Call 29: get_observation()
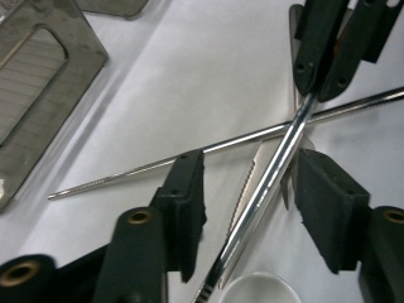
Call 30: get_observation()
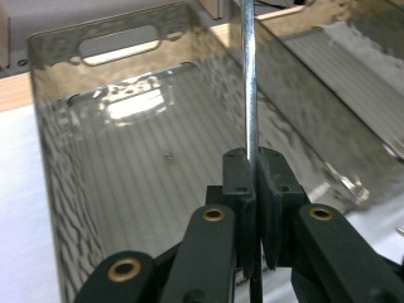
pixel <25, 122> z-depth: 11.7 inches
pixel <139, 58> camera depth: 12.6 inches
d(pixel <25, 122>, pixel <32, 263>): 6.0 inches
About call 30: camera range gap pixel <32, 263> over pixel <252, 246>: 5.2 inches
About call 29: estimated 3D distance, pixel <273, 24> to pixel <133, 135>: 5.9 inches
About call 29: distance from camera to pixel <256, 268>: 5.8 inches
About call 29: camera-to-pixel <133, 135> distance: 8.1 inches
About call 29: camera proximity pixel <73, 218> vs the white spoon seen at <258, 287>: The white spoon seen at <258, 287>
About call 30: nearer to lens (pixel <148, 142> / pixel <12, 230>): Pixel <12, 230>
